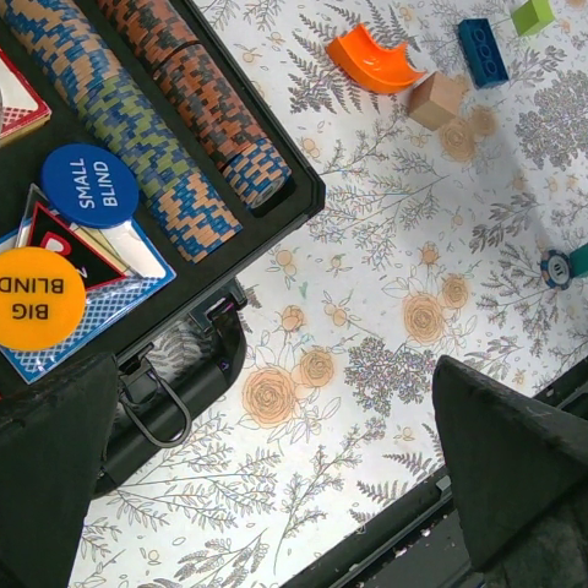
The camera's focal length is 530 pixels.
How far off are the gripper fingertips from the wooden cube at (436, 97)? 36.0 centimeters
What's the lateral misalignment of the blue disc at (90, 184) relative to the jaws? left 9.4 centimeters
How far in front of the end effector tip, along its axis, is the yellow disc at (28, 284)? 7.8 centimeters
